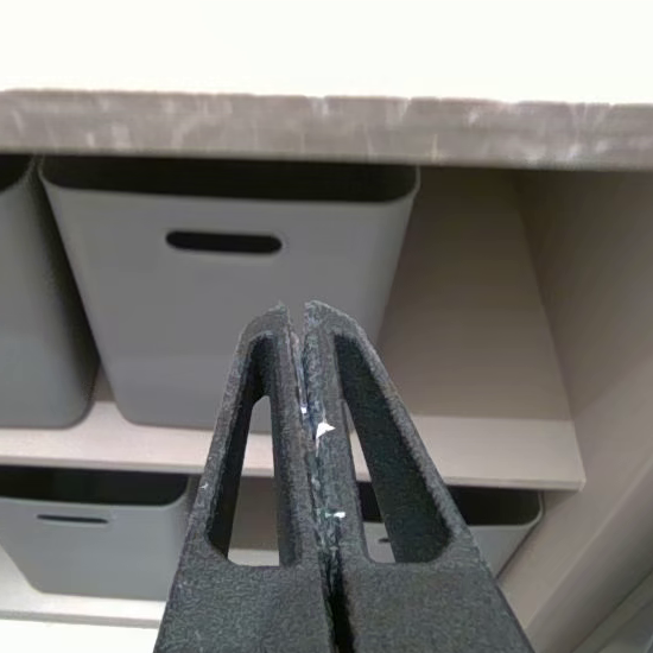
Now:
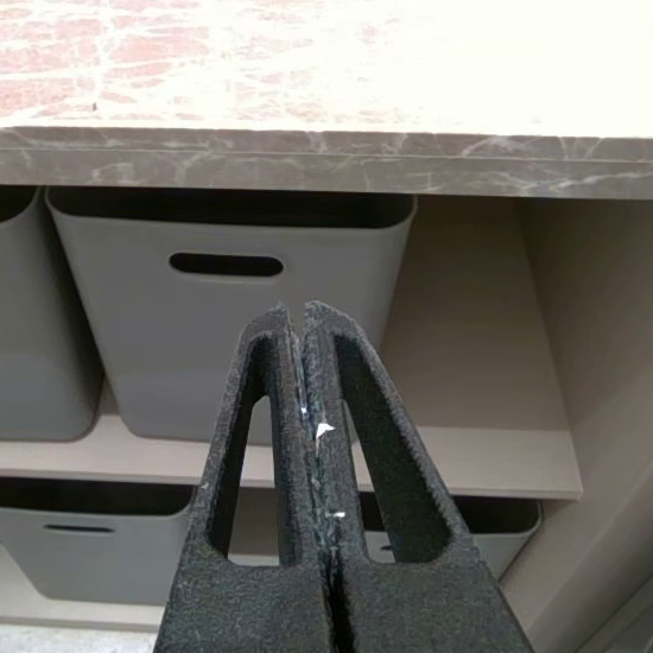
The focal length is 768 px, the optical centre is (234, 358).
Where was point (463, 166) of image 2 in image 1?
[470, 132]
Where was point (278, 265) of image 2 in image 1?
[277, 242]
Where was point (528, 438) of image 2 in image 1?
[530, 428]
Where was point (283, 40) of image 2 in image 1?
[284, 5]
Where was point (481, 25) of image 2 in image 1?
out of view
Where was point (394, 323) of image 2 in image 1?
[395, 306]
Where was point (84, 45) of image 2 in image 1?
[79, 8]
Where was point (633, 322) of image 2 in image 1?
[638, 307]
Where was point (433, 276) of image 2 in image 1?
[434, 264]
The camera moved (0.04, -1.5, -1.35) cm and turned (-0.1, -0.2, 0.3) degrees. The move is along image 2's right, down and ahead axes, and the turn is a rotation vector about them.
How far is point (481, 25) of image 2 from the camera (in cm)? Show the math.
Match in image 1: out of view, so can't triangulate
Depth by eye ≈ 42.9 cm
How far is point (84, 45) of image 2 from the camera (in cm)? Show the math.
Match in image 1: (79, 8)
Lens distortion: small
Corrected for the turn = (79, 8) rotated by (0.1, 0.2, -0.3) degrees = (80, 7)
Shift in y = 7 − 45 = -38 px
Pixels from centre = 7 − 358 = -351 px
Depth = (focal length × move down − pixels from centre × move ahead) / shift = (768 × (-1.5) − (-351) × (-1.35)) / (-38) = (-1152 − 473.85) / (-38) = -1625.85 / (-38) = 42.8 cm
